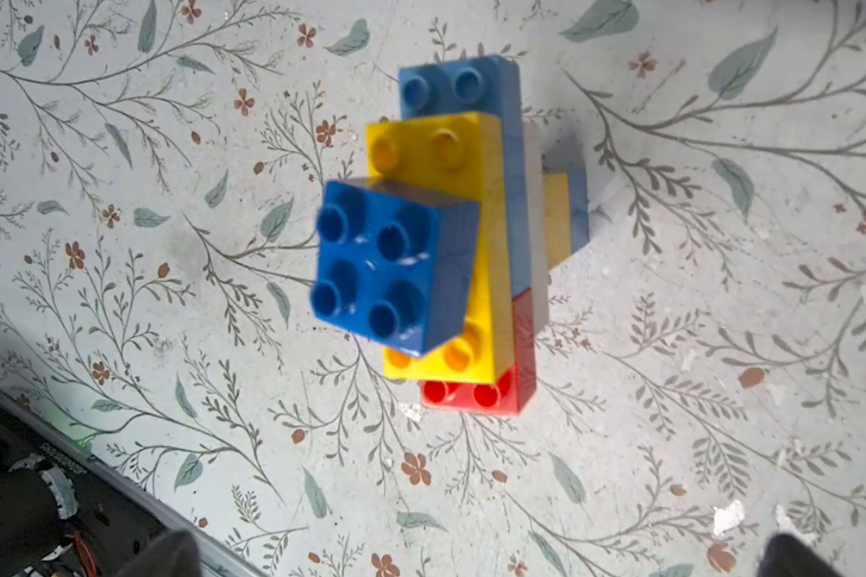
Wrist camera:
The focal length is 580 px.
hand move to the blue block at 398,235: left 2.0 cm, up 3.2 cm and forward 4.9 cm
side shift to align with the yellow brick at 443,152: left 1.1 cm
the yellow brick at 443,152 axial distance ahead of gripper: 7.4 cm
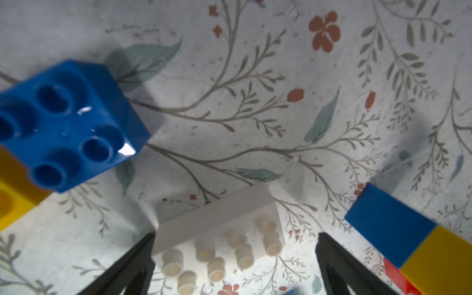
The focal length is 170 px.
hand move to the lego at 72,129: left 5.2 cm, up 6.9 cm and back 1.3 cm
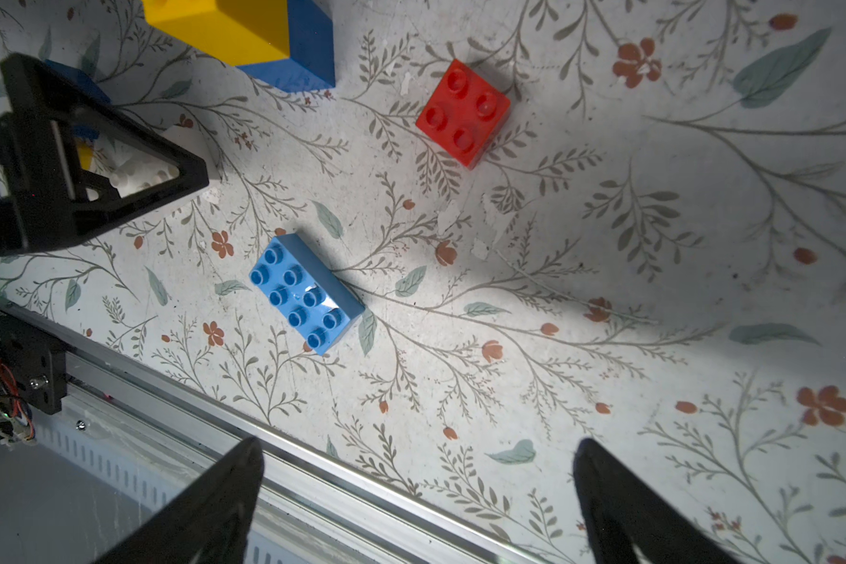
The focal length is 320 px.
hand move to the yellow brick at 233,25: left 7.0 cm, up 11.1 cm and forward 7.8 cm
